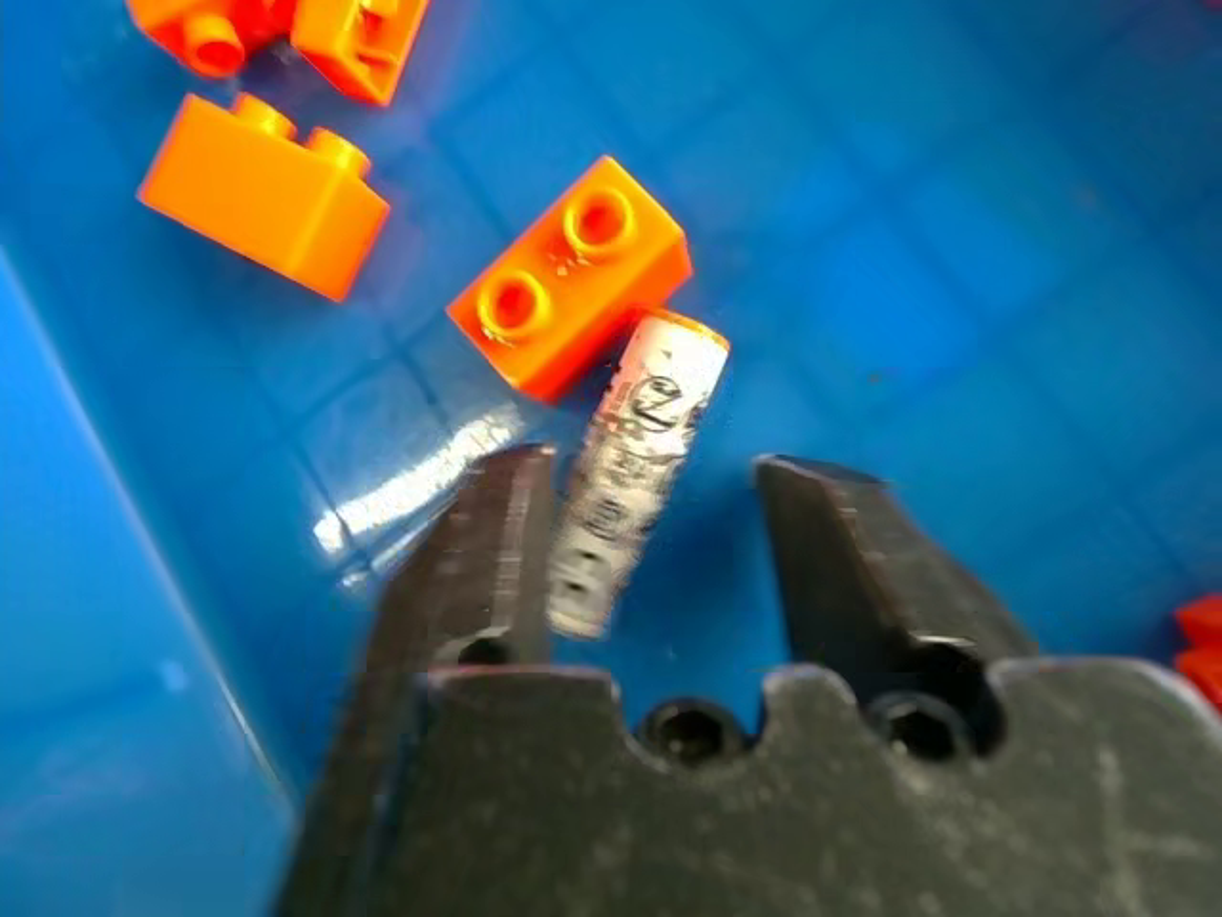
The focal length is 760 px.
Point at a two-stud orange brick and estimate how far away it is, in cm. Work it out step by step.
Position in the image: (566, 274)
Opposite edges: (492, 367), (658, 205)
Span in pixels = sqrt((658 - 492)^2 + (367 - 205)^2) = 232 px
Actual span: about 3.1 cm
Distance = focal length * actual span / span in pixels = 760 * 3.1 / 232 = 10.2 cm
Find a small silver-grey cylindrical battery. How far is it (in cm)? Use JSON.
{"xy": [631, 474], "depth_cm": 10.6}
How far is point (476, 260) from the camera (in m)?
0.125
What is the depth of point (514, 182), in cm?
12.5
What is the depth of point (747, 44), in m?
0.119
